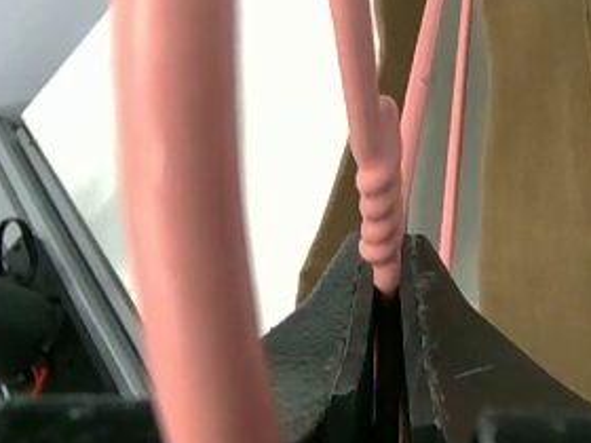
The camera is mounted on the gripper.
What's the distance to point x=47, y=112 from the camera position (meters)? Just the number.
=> 0.786
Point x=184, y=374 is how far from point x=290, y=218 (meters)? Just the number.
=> 0.496
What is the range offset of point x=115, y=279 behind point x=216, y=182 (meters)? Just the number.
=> 0.597
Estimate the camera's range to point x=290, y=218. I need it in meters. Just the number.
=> 0.545
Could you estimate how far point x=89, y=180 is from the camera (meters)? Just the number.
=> 0.704
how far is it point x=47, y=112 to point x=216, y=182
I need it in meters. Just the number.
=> 0.775
